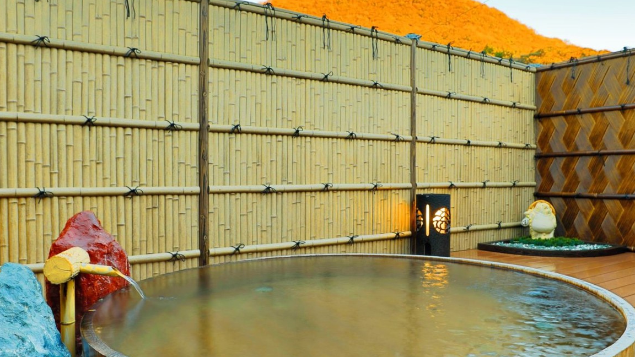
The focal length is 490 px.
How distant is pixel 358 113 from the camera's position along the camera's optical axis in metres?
5.12

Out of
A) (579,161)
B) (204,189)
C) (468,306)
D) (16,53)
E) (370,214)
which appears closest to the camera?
(468,306)

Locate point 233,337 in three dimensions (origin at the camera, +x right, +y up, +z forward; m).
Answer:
(-0.30, -0.57, 1.73)

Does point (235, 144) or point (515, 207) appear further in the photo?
point (515, 207)

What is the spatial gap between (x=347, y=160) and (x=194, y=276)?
249 centimetres

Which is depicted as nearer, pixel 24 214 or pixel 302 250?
pixel 24 214

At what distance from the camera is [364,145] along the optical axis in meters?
5.15

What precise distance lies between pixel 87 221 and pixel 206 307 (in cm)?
90

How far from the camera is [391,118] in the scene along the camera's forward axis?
5346mm

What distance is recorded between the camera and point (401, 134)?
5.42 metres

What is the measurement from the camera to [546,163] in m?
6.55

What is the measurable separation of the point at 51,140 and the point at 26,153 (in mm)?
188

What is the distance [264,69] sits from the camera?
4476 millimetres

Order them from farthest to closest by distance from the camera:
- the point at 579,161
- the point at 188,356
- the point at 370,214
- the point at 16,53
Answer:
the point at 579,161 > the point at 370,214 > the point at 16,53 > the point at 188,356

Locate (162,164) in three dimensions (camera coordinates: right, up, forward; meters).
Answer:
(-1.26, 0.11, 4.01)

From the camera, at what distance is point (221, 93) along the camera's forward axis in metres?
4.29

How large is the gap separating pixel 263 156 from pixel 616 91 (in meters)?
4.28

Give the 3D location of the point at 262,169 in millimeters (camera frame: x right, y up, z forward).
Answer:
(-505, 80, 4503)

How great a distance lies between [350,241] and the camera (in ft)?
16.5

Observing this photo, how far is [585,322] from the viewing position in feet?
6.09

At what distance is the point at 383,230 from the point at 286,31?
229 cm

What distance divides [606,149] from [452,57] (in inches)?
85.0

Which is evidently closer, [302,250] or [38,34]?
[38,34]
